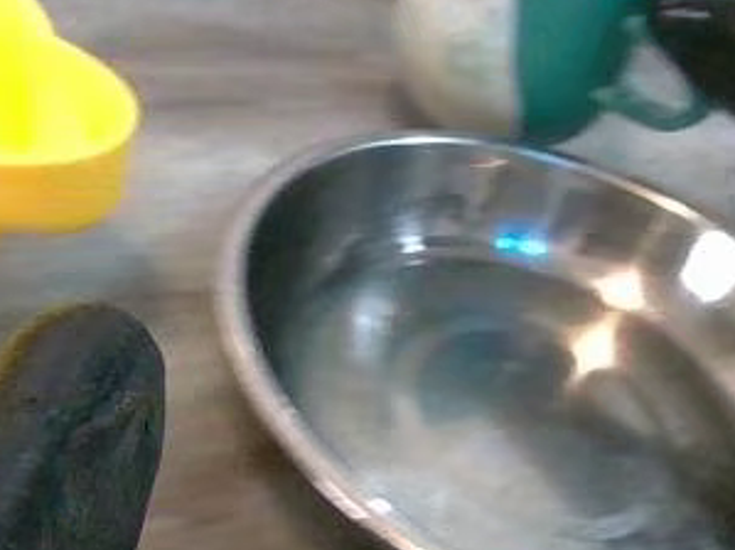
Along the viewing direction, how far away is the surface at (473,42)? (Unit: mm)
~275 millimeters.
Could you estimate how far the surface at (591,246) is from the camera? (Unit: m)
~0.280 meters.
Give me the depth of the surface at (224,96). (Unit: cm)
~32.5 centimeters.
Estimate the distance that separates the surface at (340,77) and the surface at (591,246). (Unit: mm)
~124 millimeters.
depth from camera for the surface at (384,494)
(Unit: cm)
~20.6 centimeters.
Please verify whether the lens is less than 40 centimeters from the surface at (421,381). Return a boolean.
True
